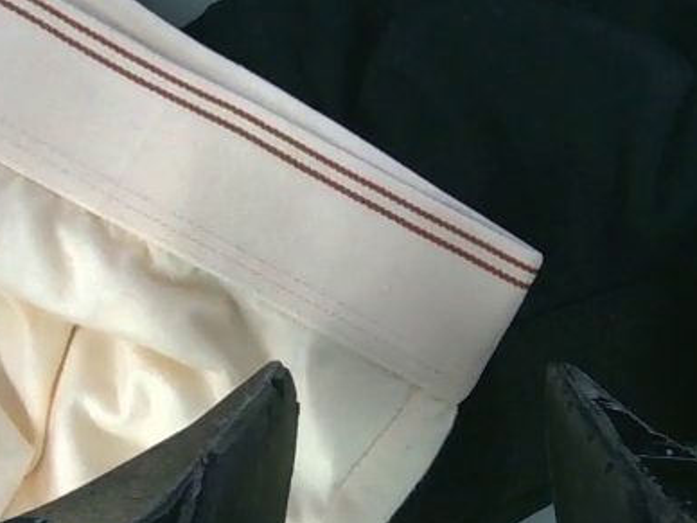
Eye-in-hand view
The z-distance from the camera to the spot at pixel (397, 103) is 162 mm.
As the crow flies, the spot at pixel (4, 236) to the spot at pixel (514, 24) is 108 mm.
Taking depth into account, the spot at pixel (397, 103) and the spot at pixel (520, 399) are 69 mm apart.
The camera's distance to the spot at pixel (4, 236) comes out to 157 mm.
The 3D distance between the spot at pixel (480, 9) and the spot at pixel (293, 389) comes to 83 mm.
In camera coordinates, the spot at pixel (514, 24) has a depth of 152 mm.
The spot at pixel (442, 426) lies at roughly 160 mm from the camera.
